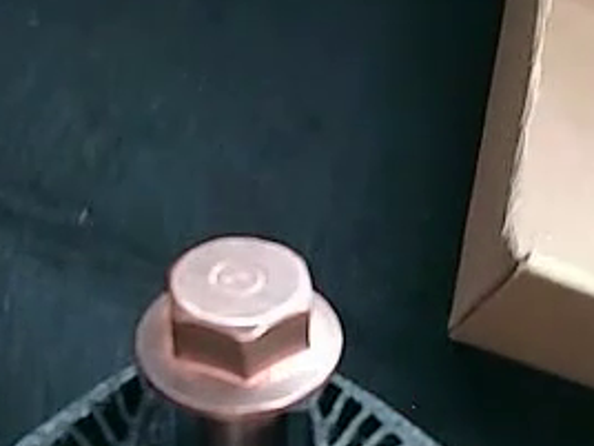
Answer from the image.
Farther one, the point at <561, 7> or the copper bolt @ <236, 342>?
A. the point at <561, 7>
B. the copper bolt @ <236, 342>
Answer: A.
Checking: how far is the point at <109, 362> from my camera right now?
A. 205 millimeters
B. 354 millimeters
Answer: A.
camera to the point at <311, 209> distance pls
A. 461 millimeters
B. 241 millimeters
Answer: B.
